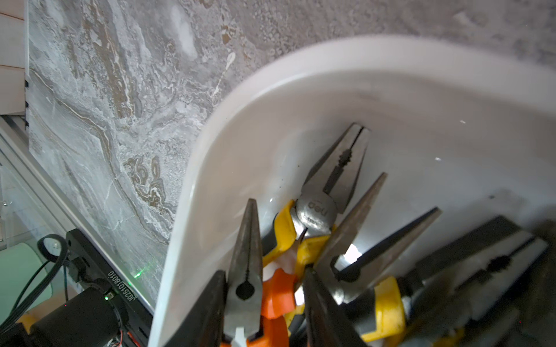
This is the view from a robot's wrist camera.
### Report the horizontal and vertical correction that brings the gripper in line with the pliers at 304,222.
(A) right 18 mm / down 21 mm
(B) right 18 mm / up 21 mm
B

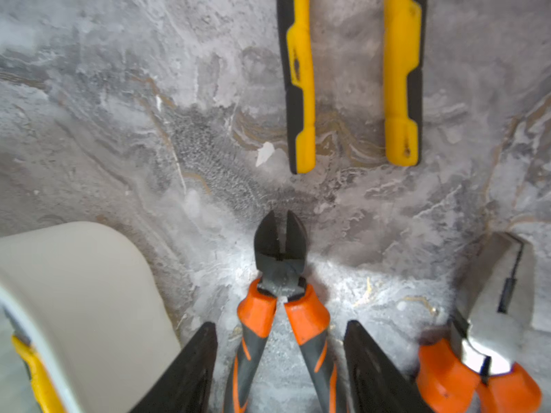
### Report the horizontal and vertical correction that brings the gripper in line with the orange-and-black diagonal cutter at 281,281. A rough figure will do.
Left 2 mm / up 5 mm.

